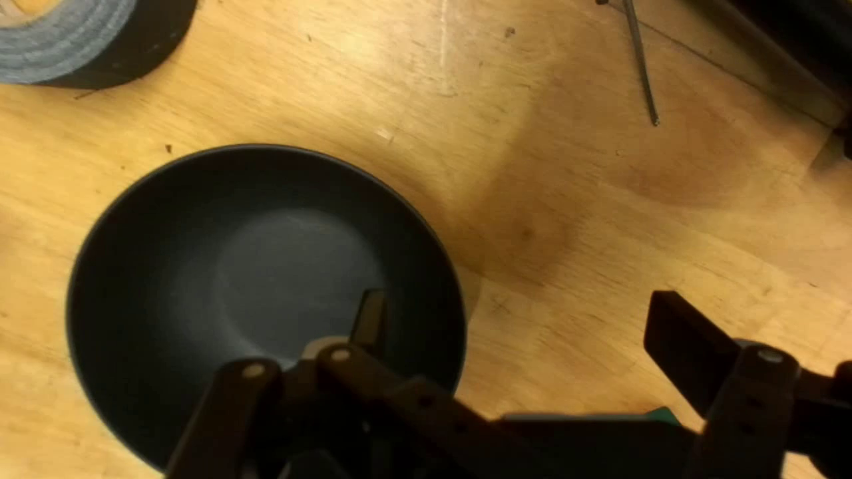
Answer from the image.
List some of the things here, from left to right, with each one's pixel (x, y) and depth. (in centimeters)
1. roll of tape: [79, 44]; 20.4 cm
2. black bowl: [211, 259]; 26.1 cm

